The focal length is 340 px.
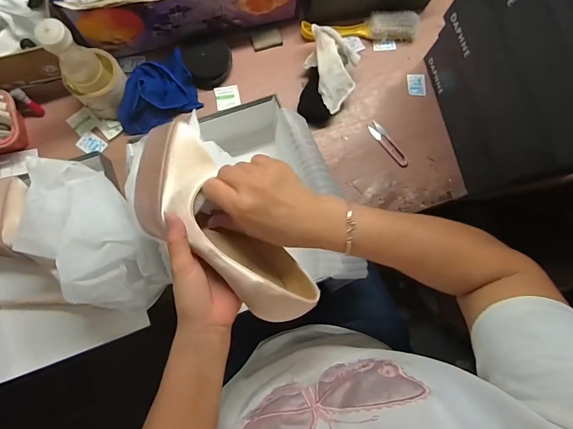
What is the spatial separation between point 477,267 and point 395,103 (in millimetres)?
438

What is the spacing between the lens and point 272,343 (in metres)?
0.545

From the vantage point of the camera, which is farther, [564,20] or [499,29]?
[499,29]

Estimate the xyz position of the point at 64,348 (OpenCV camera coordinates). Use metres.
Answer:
(-0.367, 0.221, 0.566)

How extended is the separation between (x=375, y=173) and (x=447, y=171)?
13.7 centimetres

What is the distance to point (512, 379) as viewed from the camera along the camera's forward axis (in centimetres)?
26.4

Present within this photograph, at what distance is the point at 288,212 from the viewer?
31.9 cm

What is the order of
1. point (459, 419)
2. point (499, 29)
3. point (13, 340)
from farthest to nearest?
point (13, 340), point (499, 29), point (459, 419)

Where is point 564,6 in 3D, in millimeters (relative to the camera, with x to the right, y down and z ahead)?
(285, -213, 351)

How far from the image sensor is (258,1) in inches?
23.83

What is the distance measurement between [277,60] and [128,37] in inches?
10.45

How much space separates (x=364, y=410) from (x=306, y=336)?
0.251 metres

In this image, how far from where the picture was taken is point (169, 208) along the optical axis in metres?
0.343

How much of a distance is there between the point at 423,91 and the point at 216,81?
15.68 inches

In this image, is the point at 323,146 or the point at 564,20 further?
the point at 323,146

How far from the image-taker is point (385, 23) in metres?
0.652

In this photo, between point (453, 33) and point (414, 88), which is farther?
point (414, 88)

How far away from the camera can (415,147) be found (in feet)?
2.139

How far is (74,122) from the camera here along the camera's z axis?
0.616 metres

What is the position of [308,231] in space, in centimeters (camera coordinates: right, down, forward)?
(2.0, 1.7, 32.4)

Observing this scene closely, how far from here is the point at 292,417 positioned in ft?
1.021

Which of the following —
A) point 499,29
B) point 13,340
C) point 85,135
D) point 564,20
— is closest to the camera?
point 564,20

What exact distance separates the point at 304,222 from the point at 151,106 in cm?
42.4
